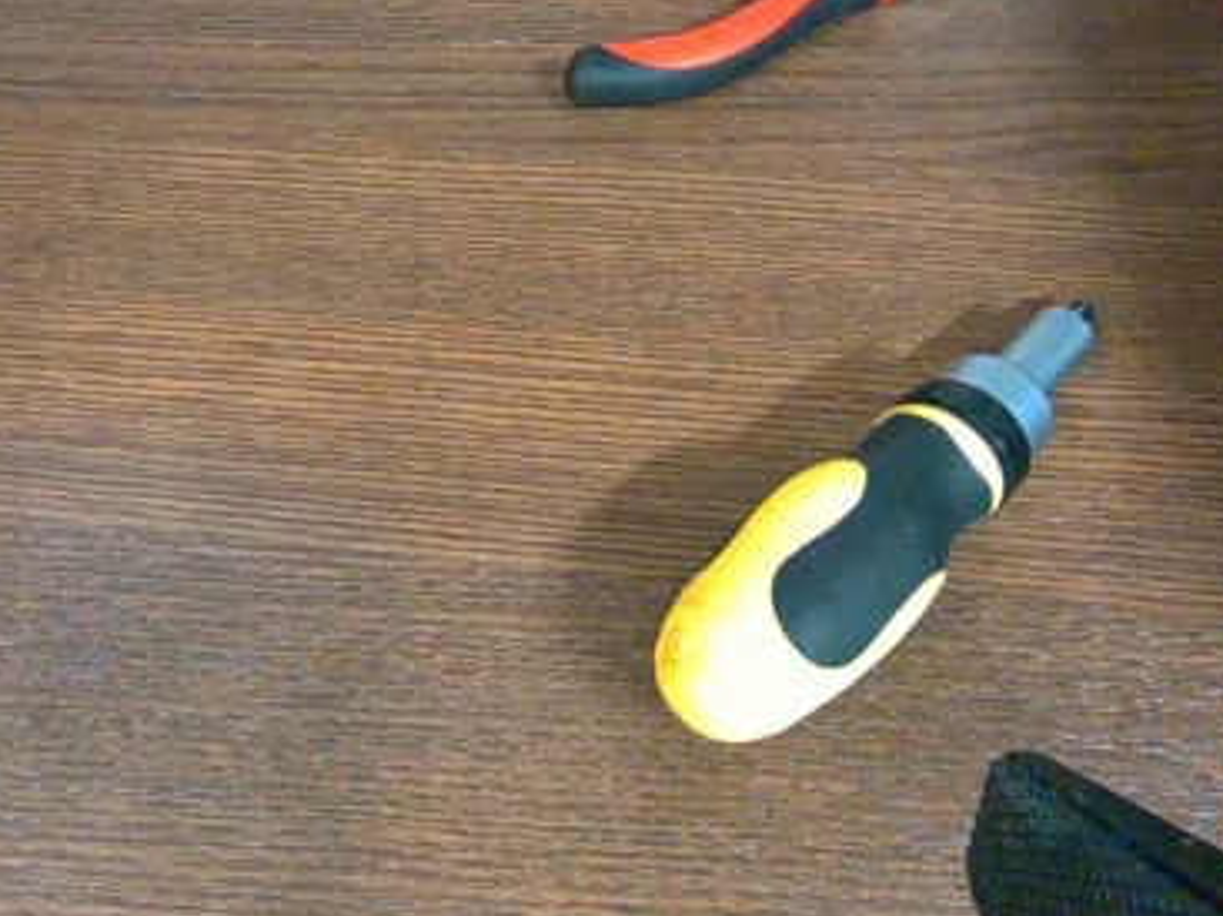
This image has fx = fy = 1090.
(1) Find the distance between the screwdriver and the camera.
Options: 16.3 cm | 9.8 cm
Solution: 16.3 cm
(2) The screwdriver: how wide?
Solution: 2.4 cm
